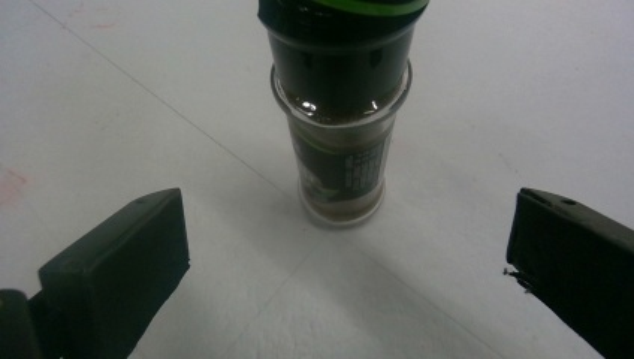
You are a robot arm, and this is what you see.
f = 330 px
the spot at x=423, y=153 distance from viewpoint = 17.2cm
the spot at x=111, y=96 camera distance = 21.3cm
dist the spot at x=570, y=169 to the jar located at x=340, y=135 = 13.7cm
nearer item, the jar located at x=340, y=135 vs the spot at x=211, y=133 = the jar located at x=340, y=135
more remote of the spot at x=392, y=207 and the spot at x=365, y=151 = the spot at x=392, y=207
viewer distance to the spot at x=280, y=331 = 13.4cm
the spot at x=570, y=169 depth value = 16.0cm
